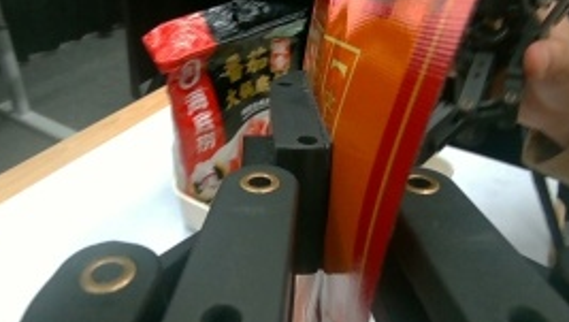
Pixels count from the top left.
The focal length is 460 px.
(1) From this vantage point, how far off is pixel (37, 244)?
Solution: about 1.5 feet
(2) Work out which of pixel (37, 190) and pixel (5, 5) is closer to the camera.
Solution: pixel (37, 190)
(3) Looking at this photo, what's the depth of pixel (5, 13)?
Solution: about 7.0 feet
(4) What's the distance to pixel (30, 152) from the camera position?
Solution: about 5.6 feet
(5) Where along the depth axis is pixel (307, 259), counting from the camera?
Solution: about 0.3 feet
(6) what depth is pixel (90, 13) at
Solution: about 8.2 feet
